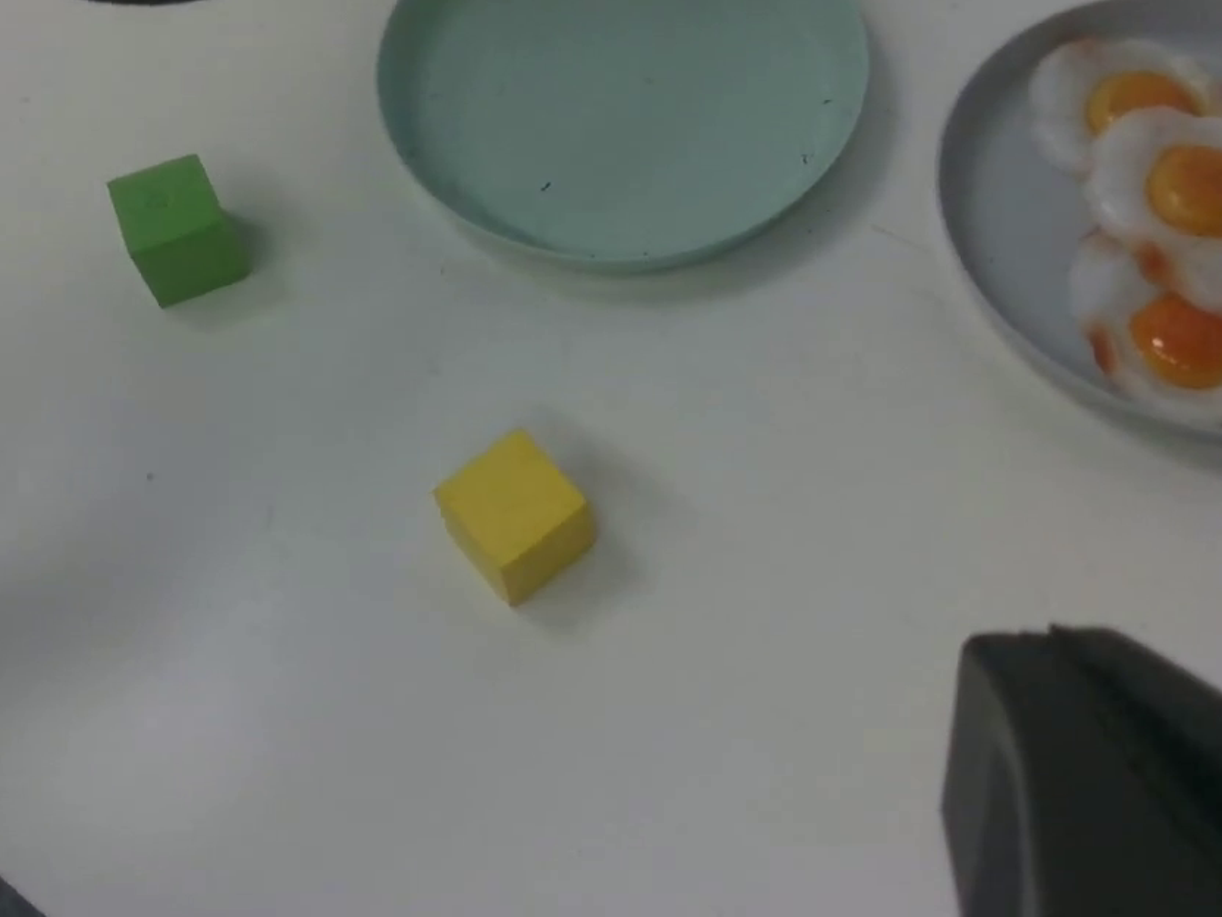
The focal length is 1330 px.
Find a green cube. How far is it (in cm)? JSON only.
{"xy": [176, 231], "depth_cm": 47.1}
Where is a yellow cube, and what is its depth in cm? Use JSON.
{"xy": [517, 510], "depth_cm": 40.9}
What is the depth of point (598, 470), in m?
0.449
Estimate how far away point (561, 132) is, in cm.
51.7
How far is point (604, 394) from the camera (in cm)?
46.3
